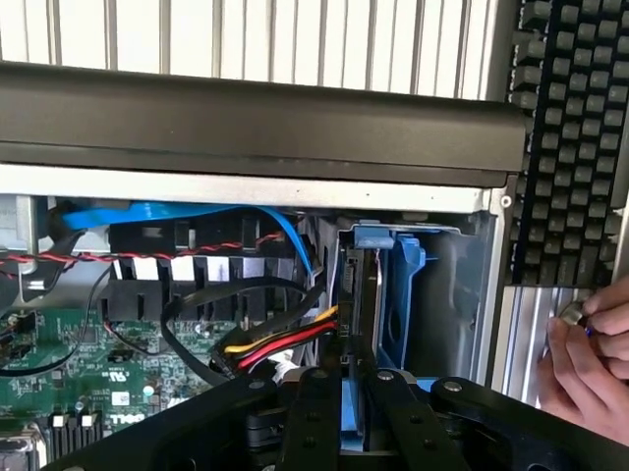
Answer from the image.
> So how far is the black keyboard at <576, 137> from the disk at <365, 294>? No need to be exact. Don't use digits.
ten inches
> Report the depth value at the black keyboard at <576, 137>. No need to be exact. Don't use digits.
twelve inches
> Find the distance between the spot at pixel <359, 25> and the camera. No need to be exact. Don't use digits.
thirteen inches
> What's the 3D distance the spot at pixel <85, 295> to the spot at pixel <220, 445>? No need to be exact. Don't use digits.
eleven inches
